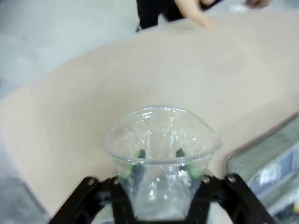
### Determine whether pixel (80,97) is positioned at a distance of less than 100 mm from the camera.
No

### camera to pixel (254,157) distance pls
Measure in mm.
288

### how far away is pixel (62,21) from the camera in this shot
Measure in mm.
992

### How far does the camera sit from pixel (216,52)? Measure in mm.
280

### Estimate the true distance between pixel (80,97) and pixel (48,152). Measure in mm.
138

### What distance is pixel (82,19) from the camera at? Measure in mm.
1007

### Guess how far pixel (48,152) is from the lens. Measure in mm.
295

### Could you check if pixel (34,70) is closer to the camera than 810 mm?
No

